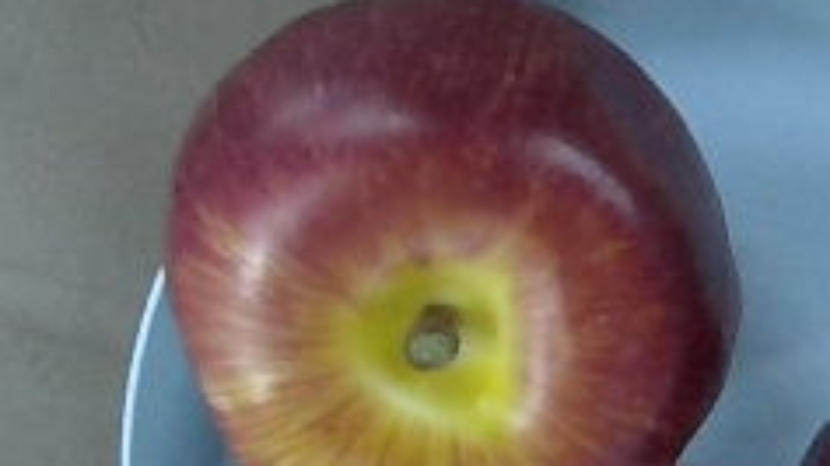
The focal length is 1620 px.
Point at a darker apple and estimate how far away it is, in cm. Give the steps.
Position in the image: (457, 289)
Opposite edges: (188, 345), (702, 159)
Span in the image = √((702 − 188)² + (345 − 159)²) = 547 px
Real span ≈ 7.0 cm
Depth = focal length × real span / span in the image = 1620 × 7.0 / 547 = 20.7 cm
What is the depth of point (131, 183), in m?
0.270
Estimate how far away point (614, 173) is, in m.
0.198
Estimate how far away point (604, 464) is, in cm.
20.5
